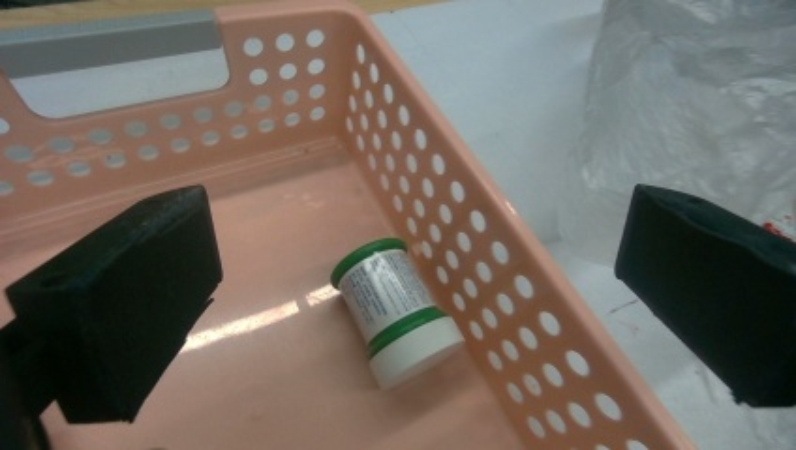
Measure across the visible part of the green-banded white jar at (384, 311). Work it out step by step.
Physical span: about 3.3 cm
Edge pixels: (357, 327), (427, 289)
Span in pixels = sqrt((427 - 357)^2 + (327 - 289)^2) = 80 px
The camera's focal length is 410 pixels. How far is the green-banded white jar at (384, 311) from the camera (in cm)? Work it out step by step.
Depth = focal length * physical span / span in pixels = 410 * 3.3 / 80 = 16.9 cm
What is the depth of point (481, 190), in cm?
15.0
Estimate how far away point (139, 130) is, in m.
0.190
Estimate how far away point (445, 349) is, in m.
0.161
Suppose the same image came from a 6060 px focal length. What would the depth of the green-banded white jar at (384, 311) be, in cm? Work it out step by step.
Depth = focal length * physical span / span in pixels = 6060 * 3.3 / 80 = 250.0 cm
